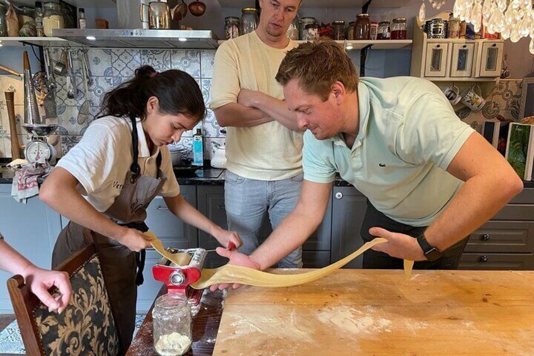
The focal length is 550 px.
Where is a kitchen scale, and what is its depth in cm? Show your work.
Location: (39, 143)
Opposite edges: (38, 123), (41, 162)
Size in pixels = sqrt((41 - 38)^2 + (162 - 123)^2) = 39 px
Actual size ≈ 17.4 cm
Depth = focal length * actual size / size in pixels = 550 * 17.4 / 39 = 245.4 cm
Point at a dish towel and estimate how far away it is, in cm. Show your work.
Location: (28, 181)
Opposite edges: (14, 199), (45, 162)
Size in pixels = sqrt((45 - 14)^2 + (199 - 162)^2) = 48 px
Actual size ≈ 20.6 cm
Depth = focal length * actual size / size in pixels = 550 * 20.6 / 48 = 236.0 cm
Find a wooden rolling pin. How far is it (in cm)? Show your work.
Location: (12, 125)
Opposite edges: (9, 91), (16, 158)
Size in pixels = sqrt((16 - 9)^2 + (158 - 91)^2) = 67 px
Actual size ≈ 32.9 cm
Depth = focal length * actual size / size in pixels = 550 * 32.9 / 67 = 270.1 cm
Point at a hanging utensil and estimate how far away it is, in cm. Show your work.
Location: (85, 103)
Opposite edges: (84, 49), (84, 123)
Size in pixels = 123 - 49 = 74 px
Actual size ≈ 36.7 cm
Depth = focal length * actual size / size in pixels = 550 * 36.7 / 74 = 272.8 cm
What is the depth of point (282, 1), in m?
1.843
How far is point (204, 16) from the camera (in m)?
2.647
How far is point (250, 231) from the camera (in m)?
1.987
